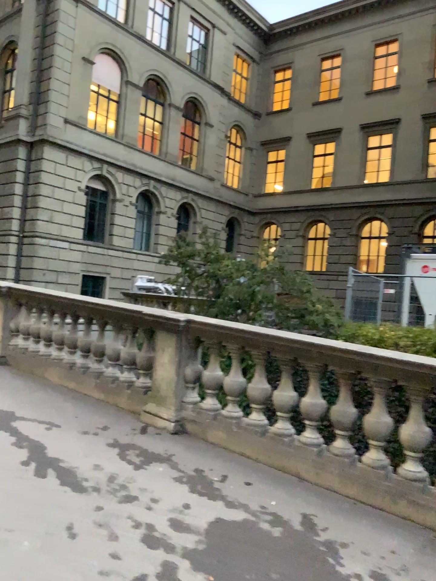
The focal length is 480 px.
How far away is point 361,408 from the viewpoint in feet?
11.4

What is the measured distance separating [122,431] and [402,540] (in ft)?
7.75

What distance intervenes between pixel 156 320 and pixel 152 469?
148cm

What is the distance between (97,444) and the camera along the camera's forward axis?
389 cm

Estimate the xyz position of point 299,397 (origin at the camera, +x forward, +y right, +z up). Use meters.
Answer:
(3.77, 0.64, -0.88)

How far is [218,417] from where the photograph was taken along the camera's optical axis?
165 inches

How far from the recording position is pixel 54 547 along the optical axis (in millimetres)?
2502

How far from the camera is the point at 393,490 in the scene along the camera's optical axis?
10.6ft

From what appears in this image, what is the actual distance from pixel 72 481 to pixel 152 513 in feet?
2.14

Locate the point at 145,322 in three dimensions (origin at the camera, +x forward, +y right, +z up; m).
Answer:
(4.81, -0.71, -0.38)

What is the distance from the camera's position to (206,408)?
4.26 m

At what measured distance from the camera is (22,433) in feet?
13.1

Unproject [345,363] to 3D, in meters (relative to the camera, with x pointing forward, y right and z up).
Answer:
(3.48, 0.92, -0.57)

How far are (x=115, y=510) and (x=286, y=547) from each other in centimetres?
102

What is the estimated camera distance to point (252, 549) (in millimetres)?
2668

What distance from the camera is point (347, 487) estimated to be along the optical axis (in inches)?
134

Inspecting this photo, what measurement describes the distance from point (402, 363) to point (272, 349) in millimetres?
1039
